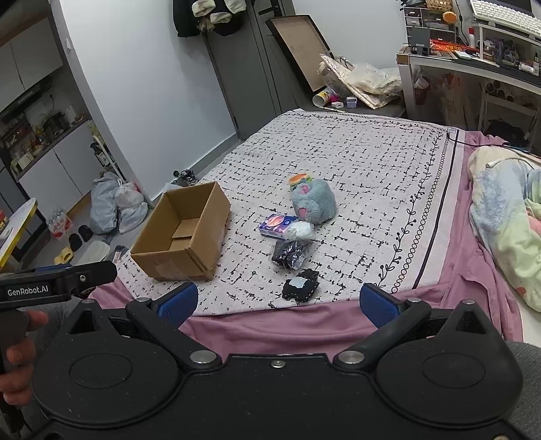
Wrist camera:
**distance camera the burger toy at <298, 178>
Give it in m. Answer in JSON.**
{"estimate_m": 0.542}

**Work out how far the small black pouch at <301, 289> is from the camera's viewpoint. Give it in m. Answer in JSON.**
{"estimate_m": 0.358}

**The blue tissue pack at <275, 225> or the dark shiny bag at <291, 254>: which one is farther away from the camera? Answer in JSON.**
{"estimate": "blue tissue pack"}

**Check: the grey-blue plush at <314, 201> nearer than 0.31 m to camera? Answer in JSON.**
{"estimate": false}

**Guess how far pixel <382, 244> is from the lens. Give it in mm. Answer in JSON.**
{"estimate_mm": 395}

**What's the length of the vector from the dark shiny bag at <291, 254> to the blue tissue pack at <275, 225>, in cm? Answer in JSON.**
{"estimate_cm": 9.1}

